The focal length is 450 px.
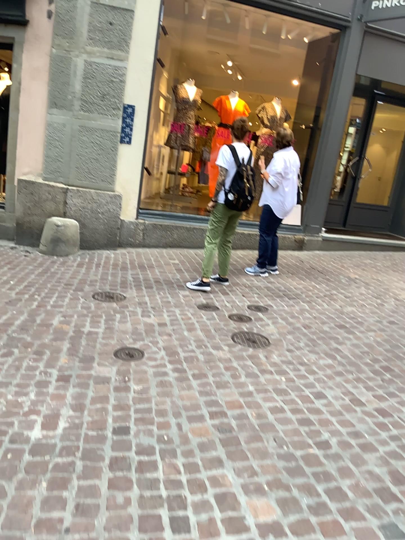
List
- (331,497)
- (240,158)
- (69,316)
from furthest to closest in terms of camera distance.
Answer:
1. (240,158)
2. (69,316)
3. (331,497)

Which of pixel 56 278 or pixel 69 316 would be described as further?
pixel 56 278

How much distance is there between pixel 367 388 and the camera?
2.77m

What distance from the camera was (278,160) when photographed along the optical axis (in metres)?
4.77

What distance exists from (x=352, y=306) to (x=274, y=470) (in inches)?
107

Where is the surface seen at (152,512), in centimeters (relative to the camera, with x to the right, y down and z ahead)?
(-18, 91, 165)

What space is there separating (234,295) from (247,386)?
1.77 m

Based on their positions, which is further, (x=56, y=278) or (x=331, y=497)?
(x=56, y=278)

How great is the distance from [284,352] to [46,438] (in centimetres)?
175

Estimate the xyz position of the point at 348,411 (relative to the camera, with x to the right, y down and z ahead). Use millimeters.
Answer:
(810, 815, 2488)

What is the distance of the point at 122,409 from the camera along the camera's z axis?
7.56ft

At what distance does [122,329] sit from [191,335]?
1.70ft

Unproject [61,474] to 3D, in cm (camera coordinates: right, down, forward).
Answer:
(-56, 84, 180)

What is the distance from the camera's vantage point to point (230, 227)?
447 centimetres

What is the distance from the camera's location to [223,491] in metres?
1.80

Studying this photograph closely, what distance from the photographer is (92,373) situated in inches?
104

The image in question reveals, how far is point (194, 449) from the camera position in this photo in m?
2.04

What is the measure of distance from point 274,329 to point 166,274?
1586mm

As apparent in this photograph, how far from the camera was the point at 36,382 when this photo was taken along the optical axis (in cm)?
249

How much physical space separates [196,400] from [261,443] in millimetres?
453

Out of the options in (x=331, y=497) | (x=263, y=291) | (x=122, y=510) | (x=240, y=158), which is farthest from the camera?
(x=263, y=291)

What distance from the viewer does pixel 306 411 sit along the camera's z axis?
2449 millimetres
